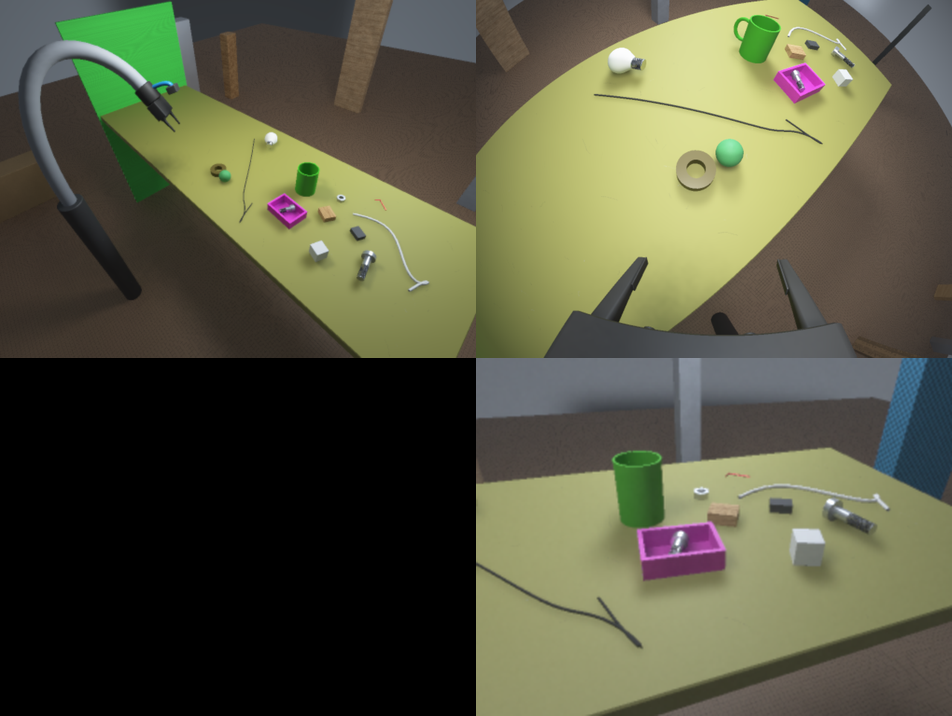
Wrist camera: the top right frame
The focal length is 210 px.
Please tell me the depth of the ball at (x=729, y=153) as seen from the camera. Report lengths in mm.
Approximately 328 mm
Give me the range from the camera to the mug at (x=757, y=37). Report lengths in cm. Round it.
Approximately 38 cm
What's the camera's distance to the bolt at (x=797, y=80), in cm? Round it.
Approximately 44 cm
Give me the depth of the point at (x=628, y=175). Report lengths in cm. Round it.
Approximately 34 cm
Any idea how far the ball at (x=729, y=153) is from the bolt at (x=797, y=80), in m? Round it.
Approximately 0.28 m
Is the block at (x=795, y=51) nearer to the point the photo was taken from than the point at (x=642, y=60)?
Nope
